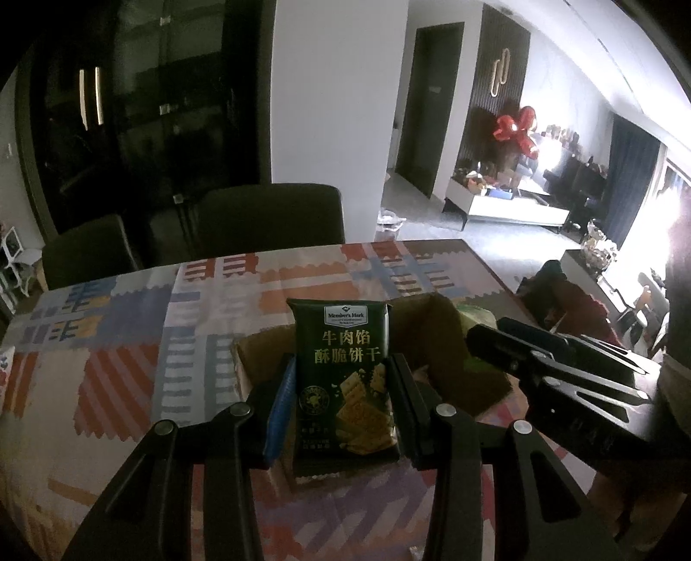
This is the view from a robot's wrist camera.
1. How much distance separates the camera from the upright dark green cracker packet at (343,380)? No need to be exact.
11 cm.
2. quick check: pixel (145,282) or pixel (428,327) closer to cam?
Pixel (428,327).
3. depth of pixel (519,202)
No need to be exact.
216 cm.
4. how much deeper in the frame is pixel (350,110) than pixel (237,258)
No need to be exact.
48 cm.
